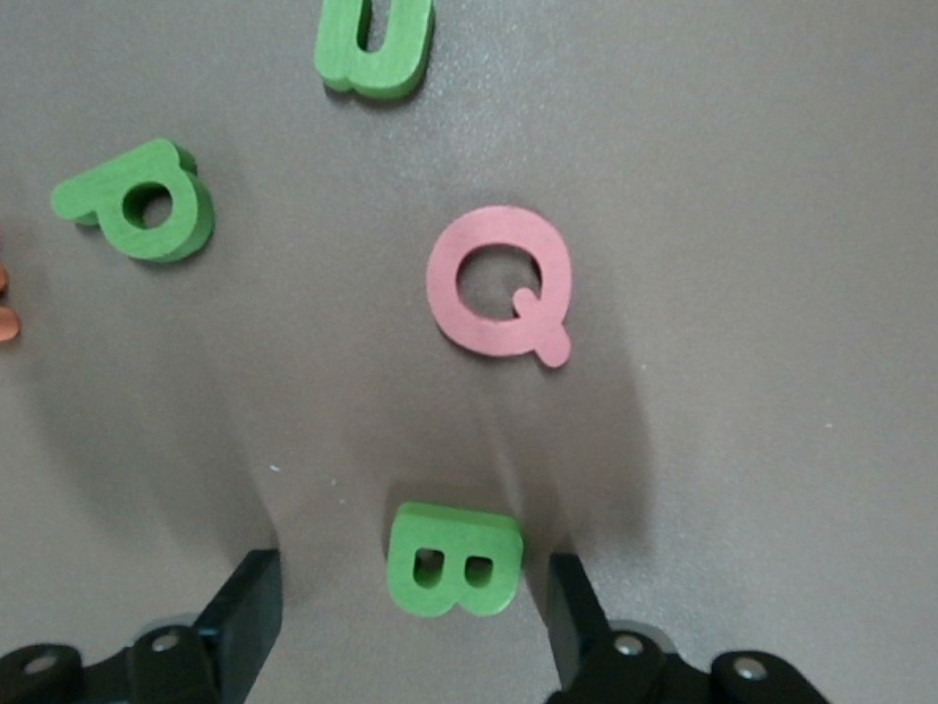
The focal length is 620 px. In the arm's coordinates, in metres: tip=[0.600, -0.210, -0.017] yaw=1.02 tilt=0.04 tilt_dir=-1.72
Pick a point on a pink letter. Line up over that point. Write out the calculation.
Pink letter: at (535, 329)
Where the gripper would land: (412, 599)
Gap right in the picture ~ 0.031 m
Gap up in the picture ~ 0.072 m
Picture right, in the arm's axes = (cos(yaw), sin(yaw)) = (cos(1.02), sin(1.02)) = (0.523, 0.852)
Picture up, in the arm's axes = (-sin(yaw), cos(yaw)) = (-0.852, 0.523)
Move = gap right * picture right + gap up * picture up = 0.031 * (0.523, 0.852) + 0.072 * (-0.852, 0.523) = (-0.045, 0.064) m
Target = tip + move = (0.600, -0.210) + (-0.045, 0.064) = (0.555, -0.146) m
Distance to move = sqrt((-0.045)**2 + 0.064**2) = 0.078 m
Lined up before moving (within 0.02 m)? 0.078 >= 0.02, so no
